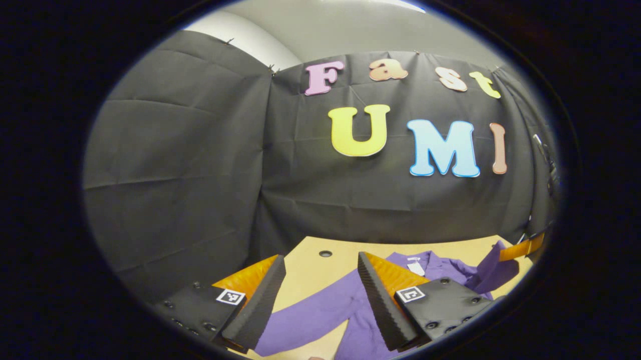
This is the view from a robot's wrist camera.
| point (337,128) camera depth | 89.2 cm |
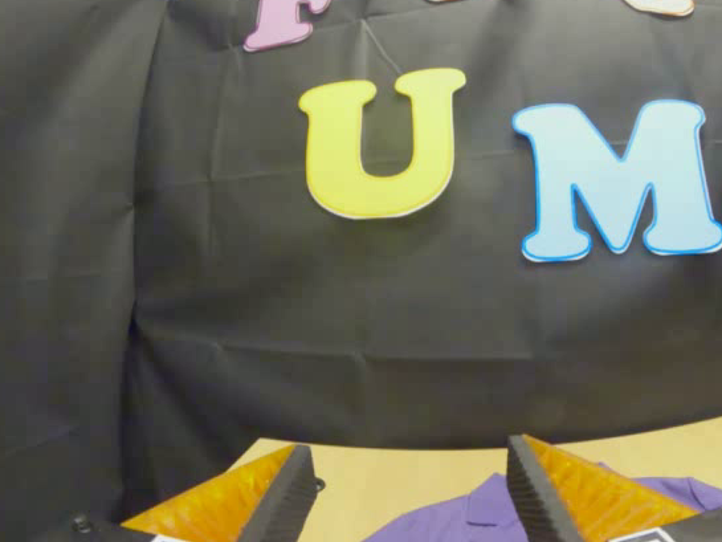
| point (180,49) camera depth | 107.5 cm |
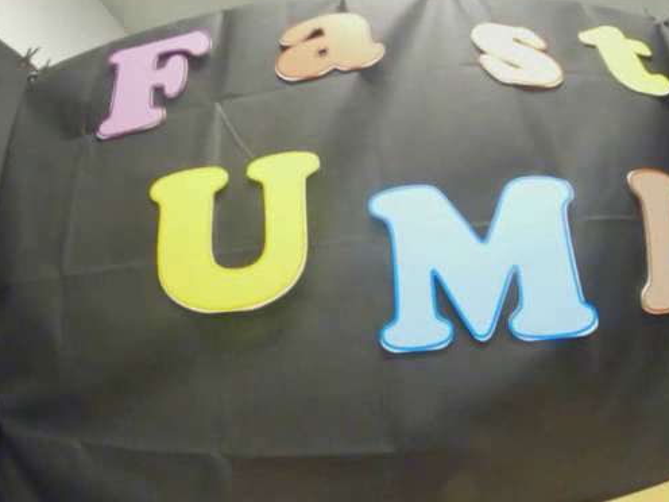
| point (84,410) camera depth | 76.0 cm |
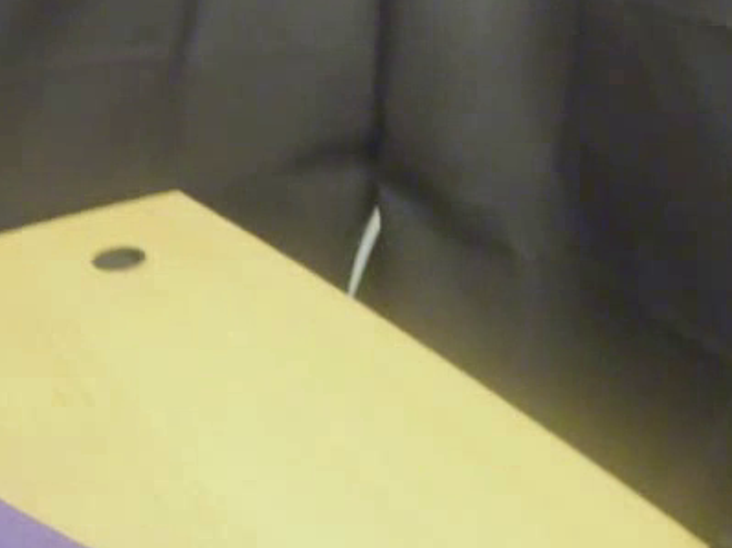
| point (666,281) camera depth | 54.8 cm |
